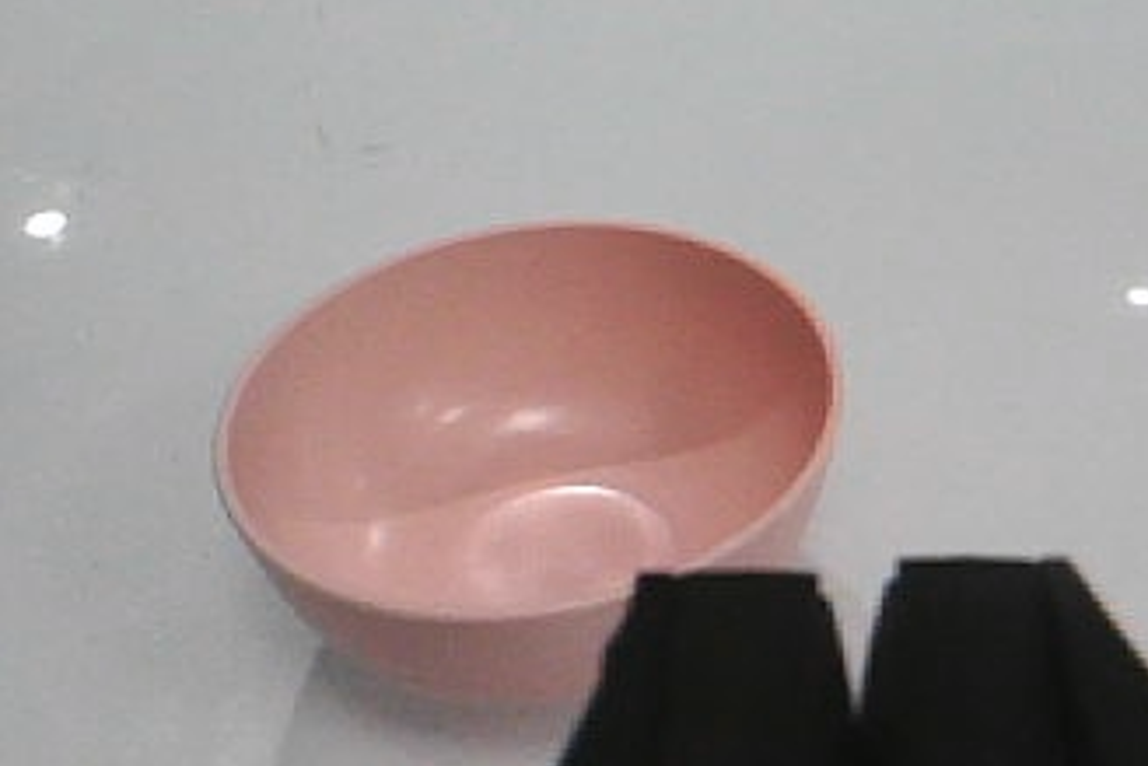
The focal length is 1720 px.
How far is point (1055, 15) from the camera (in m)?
0.651
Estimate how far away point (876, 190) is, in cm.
55.1
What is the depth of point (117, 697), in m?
0.382
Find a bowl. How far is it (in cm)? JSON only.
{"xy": [526, 421], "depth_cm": 42.6}
